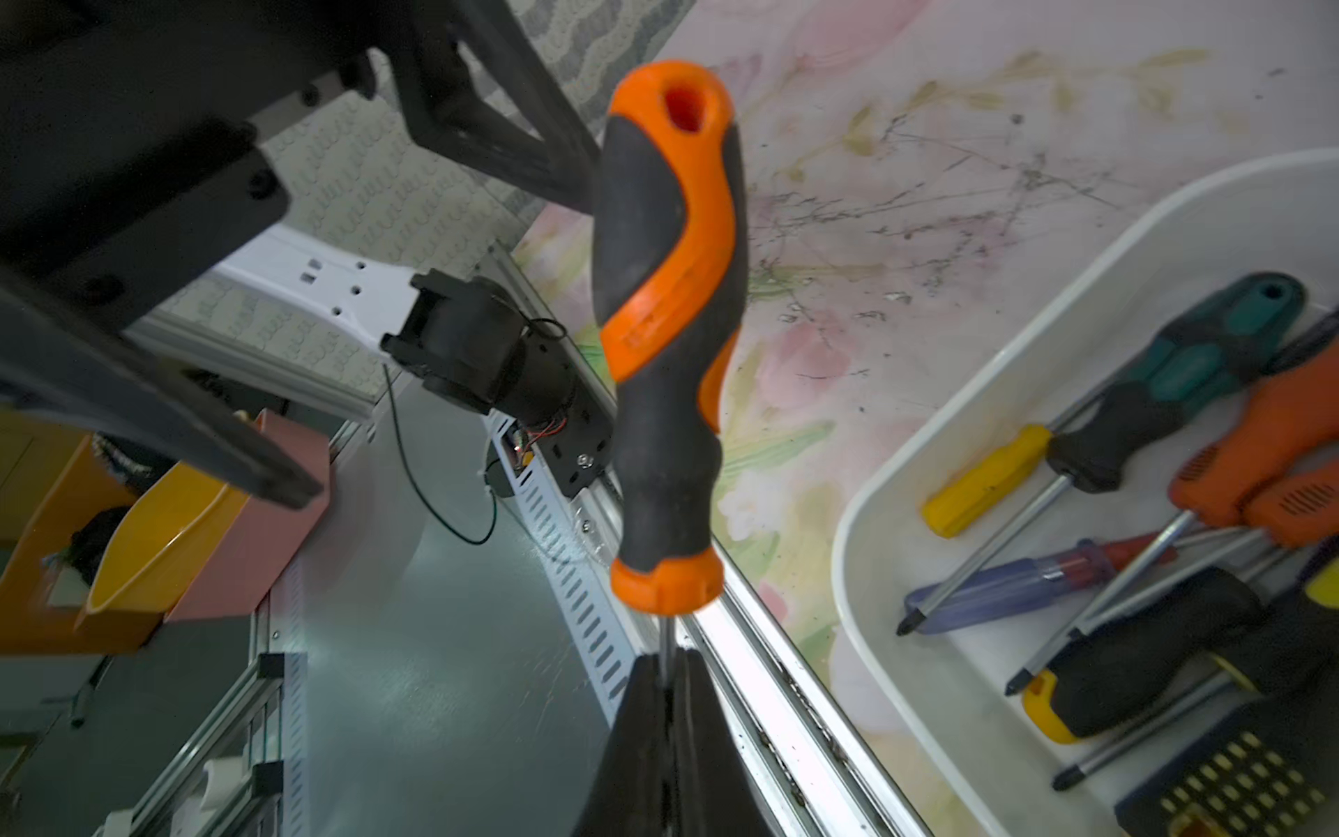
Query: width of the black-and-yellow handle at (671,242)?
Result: 2 cm
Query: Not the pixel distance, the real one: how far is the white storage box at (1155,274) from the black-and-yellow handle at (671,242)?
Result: 27 cm
